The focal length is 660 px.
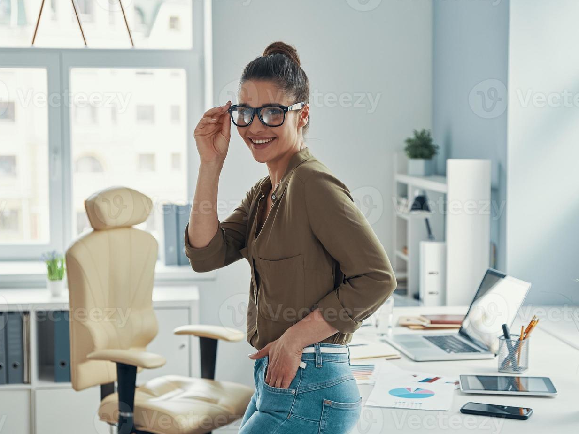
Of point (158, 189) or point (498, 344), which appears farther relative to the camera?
point (158, 189)

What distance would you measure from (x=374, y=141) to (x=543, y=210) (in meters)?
1.03

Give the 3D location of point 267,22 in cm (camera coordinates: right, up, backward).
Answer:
(-10, 92, -313)

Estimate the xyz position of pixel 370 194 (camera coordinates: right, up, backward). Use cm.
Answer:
(41, 11, -334)

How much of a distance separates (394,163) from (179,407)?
1.71 meters

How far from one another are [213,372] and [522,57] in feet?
5.40

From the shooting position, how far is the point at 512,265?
2.51 metres

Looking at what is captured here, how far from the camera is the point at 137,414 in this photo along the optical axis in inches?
84.1

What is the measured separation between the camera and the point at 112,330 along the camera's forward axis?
2396 mm

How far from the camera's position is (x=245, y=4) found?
3099mm

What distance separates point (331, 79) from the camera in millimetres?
3224

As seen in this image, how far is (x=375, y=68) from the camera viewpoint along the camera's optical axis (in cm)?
327

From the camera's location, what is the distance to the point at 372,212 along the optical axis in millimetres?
3349

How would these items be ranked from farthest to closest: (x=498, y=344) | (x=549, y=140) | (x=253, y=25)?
(x=253, y=25) → (x=549, y=140) → (x=498, y=344)

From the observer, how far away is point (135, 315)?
2500mm

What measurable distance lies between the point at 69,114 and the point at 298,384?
8.42 feet

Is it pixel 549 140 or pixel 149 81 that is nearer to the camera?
pixel 549 140

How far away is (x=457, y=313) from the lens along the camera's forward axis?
8.13ft

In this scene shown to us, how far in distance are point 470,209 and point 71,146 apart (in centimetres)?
202

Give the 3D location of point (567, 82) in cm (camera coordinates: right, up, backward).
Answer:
(103, 50, -249)

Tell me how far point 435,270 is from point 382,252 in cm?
160

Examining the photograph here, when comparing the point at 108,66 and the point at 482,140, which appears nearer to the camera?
the point at 482,140

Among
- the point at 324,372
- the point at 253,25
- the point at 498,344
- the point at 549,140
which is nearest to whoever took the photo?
the point at 324,372
